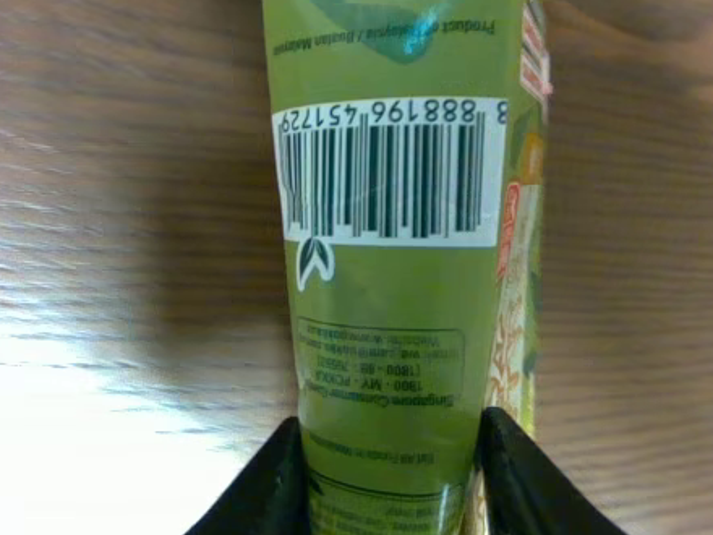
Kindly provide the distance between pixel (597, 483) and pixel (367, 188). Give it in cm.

About 14.5 cm, straight-line.

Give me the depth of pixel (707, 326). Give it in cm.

The depth is 17.4 cm.

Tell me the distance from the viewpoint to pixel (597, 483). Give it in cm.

Roughly 16.6 cm from the viewpoint.

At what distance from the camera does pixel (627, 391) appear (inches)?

Approximately 6.5 in.

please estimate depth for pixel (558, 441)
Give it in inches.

Pixel (558, 441) sits about 6.3 in away.

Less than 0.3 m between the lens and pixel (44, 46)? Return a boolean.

True

